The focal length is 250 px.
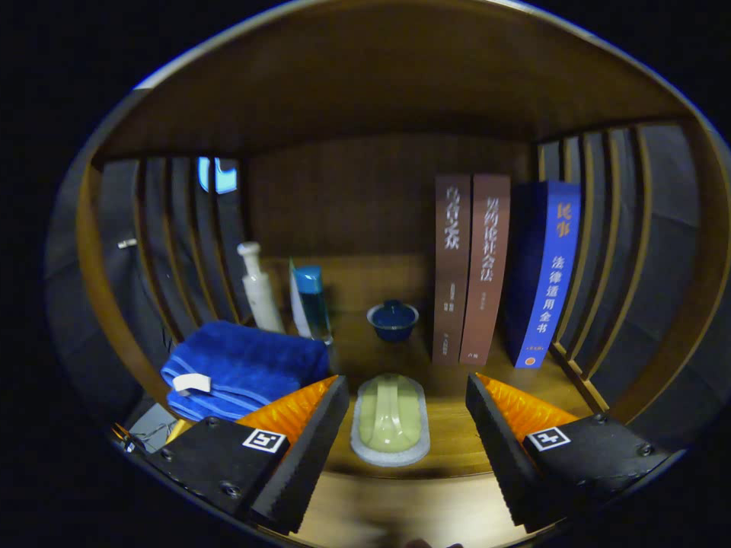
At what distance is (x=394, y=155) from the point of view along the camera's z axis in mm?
361

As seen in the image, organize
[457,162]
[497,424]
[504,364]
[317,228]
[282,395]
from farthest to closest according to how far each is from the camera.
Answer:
[317,228]
[457,162]
[504,364]
[282,395]
[497,424]

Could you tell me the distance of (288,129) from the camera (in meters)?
0.282

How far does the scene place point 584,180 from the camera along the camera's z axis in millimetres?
188

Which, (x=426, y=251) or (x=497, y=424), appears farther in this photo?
(x=426, y=251)

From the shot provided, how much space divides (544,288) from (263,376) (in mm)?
316

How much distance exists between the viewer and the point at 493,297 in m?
0.251

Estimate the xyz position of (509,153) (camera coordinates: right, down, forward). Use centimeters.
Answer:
(22.7, -23.8, 31.9)

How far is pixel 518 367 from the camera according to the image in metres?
0.262

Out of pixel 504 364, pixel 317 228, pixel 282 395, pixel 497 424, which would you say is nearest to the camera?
pixel 497 424

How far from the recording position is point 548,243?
201mm

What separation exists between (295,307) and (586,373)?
1.386 feet

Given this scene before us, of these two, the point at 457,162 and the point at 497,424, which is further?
the point at 457,162

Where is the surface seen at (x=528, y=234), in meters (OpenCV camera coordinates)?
(0.191, -0.057, 0.247)

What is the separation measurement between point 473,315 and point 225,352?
30.4 centimetres

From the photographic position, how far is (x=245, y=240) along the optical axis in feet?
1.424

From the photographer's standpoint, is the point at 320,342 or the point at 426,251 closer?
the point at 320,342

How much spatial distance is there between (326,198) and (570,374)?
48.1 cm

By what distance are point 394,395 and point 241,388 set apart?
154 mm

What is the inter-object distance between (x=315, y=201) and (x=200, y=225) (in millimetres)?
202

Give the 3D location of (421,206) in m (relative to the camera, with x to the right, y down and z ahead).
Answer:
(0.087, -0.126, 0.384)

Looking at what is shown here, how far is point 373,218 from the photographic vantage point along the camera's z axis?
404 mm

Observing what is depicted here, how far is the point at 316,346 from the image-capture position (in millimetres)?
289
